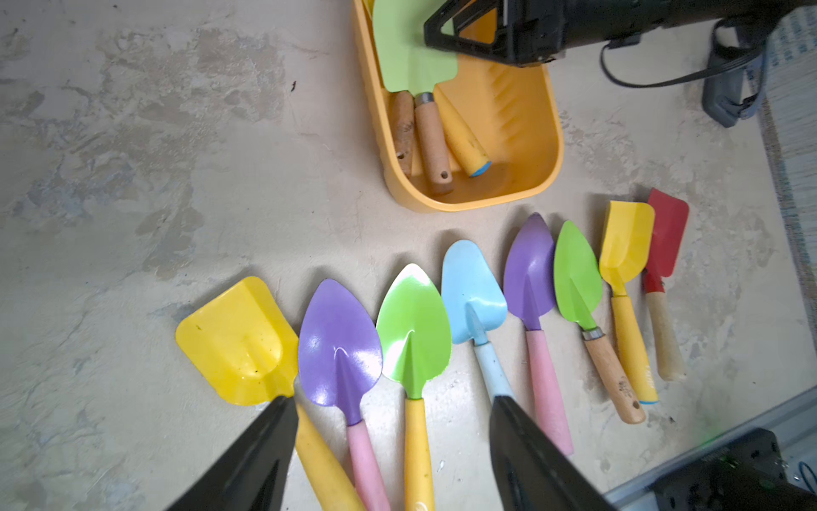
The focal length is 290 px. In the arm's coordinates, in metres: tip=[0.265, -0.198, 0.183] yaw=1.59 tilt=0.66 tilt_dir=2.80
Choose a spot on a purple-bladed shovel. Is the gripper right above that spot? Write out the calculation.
Purple-bladed shovel: at (338, 346)
Going straight down, the gripper lands at: (346, 339)
Offset right in the picture ~ -0.006 m
Offset up in the picture ~ -0.006 m
Picture right, in the arm's axes = (cos(yaw), sin(yaw)) = (cos(1.59), sin(1.59)) = (-0.019, 1.000)
Picture up, in the arm's axes = (-sin(yaw), cos(yaw)) = (-1.000, -0.019)
Move = offset right * picture right + offset up * picture up = -0.006 * (-0.019, 1.000) + (-0.006) * (-1.000, -0.019) = (0.006, -0.006) m
Goal = tip + move = (0.265, -0.198) + (0.006, -0.006) = (0.271, -0.204) m
Distance to move = sqrt(0.006**2 + (-0.006)**2) = 0.008 m
Lined up (within 0.02 m)? 0.008 < 0.02, so yes
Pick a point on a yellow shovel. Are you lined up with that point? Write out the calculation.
Yellow shovel: at (631, 217)
Going straight down, the gripper lands at: (346, 339)
Offset right in the picture ~ 0.312 m
Offset up in the picture ~ 0.114 m
Picture right, in the arm's axes = (cos(yaw), sin(yaw)) = (cos(1.59), sin(1.59)) = (-0.019, 1.000)
Picture up, in the arm's axes = (-sin(yaw), cos(yaw)) = (-1.000, -0.019)
Move = offset right * picture right + offset up * picture up = 0.312 * (-0.019, 1.000) + 0.114 * (-1.000, -0.019) = (-0.120, 0.310) m
Goal = tip + move = (0.265, -0.198) + (-0.120, 0.310) = (0.145, 0.112) m
Distance to move = sqrt((-0.120)**2 + 0.310**2) = 0.332 m
Lined up (within 0.02 m)? 0.332 >= 0.02, so no
